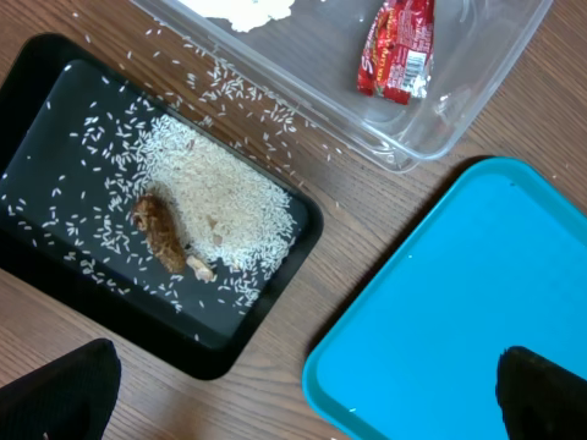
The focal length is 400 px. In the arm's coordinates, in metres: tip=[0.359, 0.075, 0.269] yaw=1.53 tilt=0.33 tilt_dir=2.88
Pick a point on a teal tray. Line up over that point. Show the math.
Teal tray: pixel (506, 275)
Going straight down, the gripper lands at: (287, 219)
Offset right in the picture ≈ 0.213 m
Offset up in the picture ≈ -0.055 m
Picture right, in the arm's axes = (cos(yaw), sin(yaw)) = (cos(1.53), sin(1.53)) = (0.041, 0.999)
Picture up, in the arm's axes = (-sin(yaw), cos(yaw)) = (-0.999, 0.041)
Move = offset right * picture right + offset up * picture up = 0.213 * (0.041, 0.999) + (-0.055) * (-0.999, 0.041) = (0.064, 0.211) m
Goal = tip + move = (0.359, 0.075) + (0.064, 0.211) = (0.423, 0.286) m
Length of the move = sqrt(0.064^2 + 0.211^2) = 0.220 m
Lined up already (within 0.02 m)? 0.220 >= 0.02, so no
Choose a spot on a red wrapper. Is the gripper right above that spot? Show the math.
Red wrapper: pixel (398, 49)
Going straight down, the gripper lands at: (287, 219)
Offset right in the picture ≈ 0.088 m
Offset up in the picture ≈ 0.143 m
Picture right, in the arm's axes = (cos(yaw), sin(yaw)) = (cos(1.53), sin(1.53)) = (0.041, 0.999)
Picture up, in the arm's axes = (-sin(yaw), cos(yaw)) = (-0.999, 0.041)
Move = offset right * picture right + offset up * picture up = 0.088 * (0.041, 0.999) + 0.143 * (-0.999, 0.041) = (-0.139, 0.094) m
Goal = tip + move = (0.359, 0.075) + (-0.139, 0.094) = (0.220, 0.169) m
Length of the move = sqrt((-0.139)^2 + 0.094^2) = 0.168 m
Lined up (within 0.02 m)? 0.168 >= 0.02, so no
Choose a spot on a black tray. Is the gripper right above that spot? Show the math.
Black tray: pixel (22, 152)
Going straight down, the gripper lands at: (287, 219)
Offset right in the picture ≈ -0.230 m
Offset up in the picture ≈ 0.057 m
Picture right, in the arm's axes = (cos(yaw), sin(yaw)) = (cos(1.53), sin(1.53)) = (0.041, 0.999)
Picture up, in the arm's axes = (-sin(yaw), cos(yaw)) = (-0.999, 0.041)
Move = offset right * picture right + offset up * picture up = -0.230 * (0.041, 0.999) + 0.057 * (-0.999, 0.041) = (-0.066, -0.227) m
Goal = tip + move = (0.359, 0.075) + (-0.066, -0.227) = (0.293, -0.152) m
Length of the move = sqrt((-0.066)^2 + (-0.227)^2) = 0.236 m
Lined up (within 0.02 m)? 0.236 >= 0.02, so no
